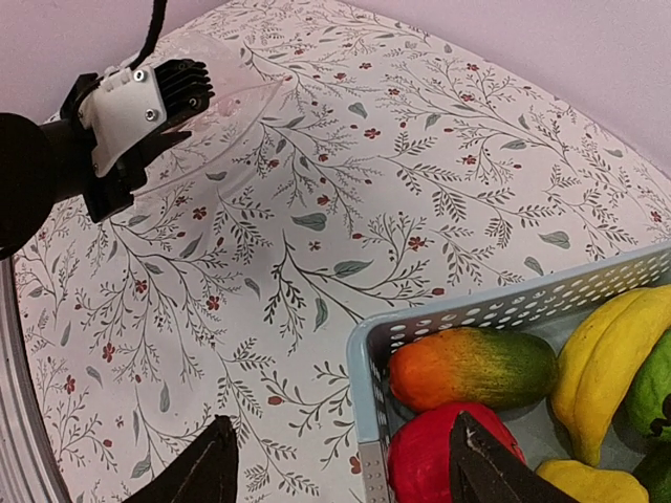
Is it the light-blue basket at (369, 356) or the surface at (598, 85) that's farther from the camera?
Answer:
the surface at (598, 85)
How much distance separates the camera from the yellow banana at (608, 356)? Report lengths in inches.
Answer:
6.5 in
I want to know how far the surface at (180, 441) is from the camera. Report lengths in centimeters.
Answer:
23.8 cm
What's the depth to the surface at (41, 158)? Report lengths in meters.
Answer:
0.116 m
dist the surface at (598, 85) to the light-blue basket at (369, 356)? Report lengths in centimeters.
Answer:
42.5 cm
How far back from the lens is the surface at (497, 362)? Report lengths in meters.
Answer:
0.182 m
